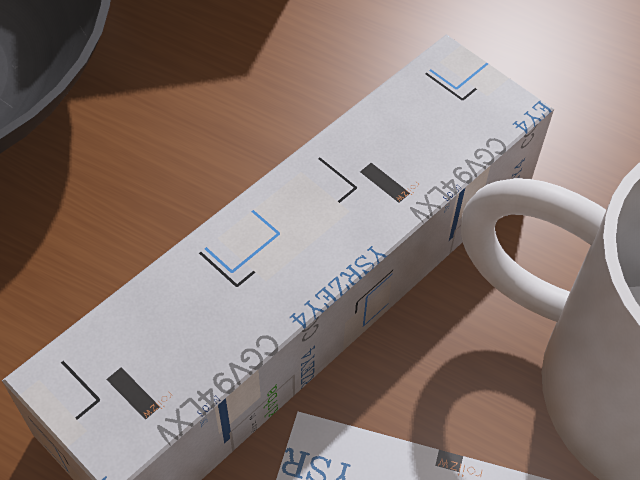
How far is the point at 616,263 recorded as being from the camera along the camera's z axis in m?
0.249

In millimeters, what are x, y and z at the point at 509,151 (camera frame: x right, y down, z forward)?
(59, -28, 318)

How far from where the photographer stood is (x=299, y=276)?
0.289 meters

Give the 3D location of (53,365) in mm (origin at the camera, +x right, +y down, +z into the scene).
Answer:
(-71, 34, 273)

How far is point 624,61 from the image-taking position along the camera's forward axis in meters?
0.389

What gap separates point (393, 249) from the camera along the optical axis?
296 millimetres

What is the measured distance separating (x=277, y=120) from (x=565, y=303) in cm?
12.8

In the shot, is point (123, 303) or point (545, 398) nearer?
point (123, 303)

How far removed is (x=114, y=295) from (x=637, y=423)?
0.474 ft

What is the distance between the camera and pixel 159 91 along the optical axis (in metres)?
0.377

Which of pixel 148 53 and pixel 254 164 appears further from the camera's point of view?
pixel 148 53

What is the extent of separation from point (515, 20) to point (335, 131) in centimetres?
12.0

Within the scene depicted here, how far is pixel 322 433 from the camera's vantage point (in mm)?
305

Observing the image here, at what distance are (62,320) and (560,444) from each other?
0.521ft

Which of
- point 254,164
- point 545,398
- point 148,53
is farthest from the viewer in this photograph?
point 148,53

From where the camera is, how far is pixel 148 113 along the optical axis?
0.371m

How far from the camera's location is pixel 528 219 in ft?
1.144

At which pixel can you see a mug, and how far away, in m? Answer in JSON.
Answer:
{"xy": [586, 320], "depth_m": 0.267}
